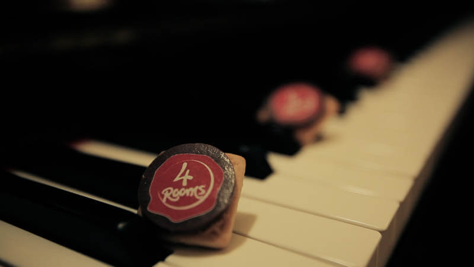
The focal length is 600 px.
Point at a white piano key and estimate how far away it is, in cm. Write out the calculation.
Position in the image: (301, 196)
Edges: (76, 146), (393, 215)
Size in pixels = √((393 − 76)² + (215 − 146)²) = 324 px
Real size ≈ 12.4 cm
Distance = focal length × real size / size in pixels = 600 × 12.4 / 324 = 23.0 cm
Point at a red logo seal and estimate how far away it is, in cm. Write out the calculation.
Position in the image: (185, 187)
Edges: (148, 210), (218, 165)
Size in pixels = √((218 − 148)² + (210 − 165)²) = 83 px
Real size ≈ 2.8 cm
Distance = focal length × real size / size in pixels = 600 × 2.8 / 83 = 20.2 cm
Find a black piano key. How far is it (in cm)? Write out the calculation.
Position in the image: (82, 171)
Edges: (11, 157), (137, 187)
Size in pixels = √((137 − 11)² + (187 − 157)²) = 130 px
Real size ≈ 5.2 cm
Distance = focal length × real size / size in pixels = 600 × 5.2 / 130 = 24.0 cm
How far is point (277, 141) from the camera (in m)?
0.28
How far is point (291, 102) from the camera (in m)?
0.31
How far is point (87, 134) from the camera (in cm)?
29.7
